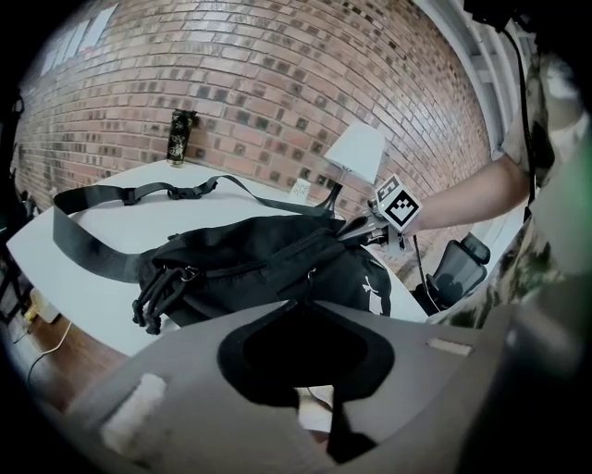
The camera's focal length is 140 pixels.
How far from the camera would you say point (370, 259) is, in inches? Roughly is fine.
approx. 11 in
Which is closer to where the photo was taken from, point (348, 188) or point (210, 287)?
point (210, 287)
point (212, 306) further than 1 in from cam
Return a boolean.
true
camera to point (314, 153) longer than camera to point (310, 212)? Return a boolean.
true
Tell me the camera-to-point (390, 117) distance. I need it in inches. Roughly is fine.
approx. 19 in
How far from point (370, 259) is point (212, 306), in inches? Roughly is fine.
approx. 12 in
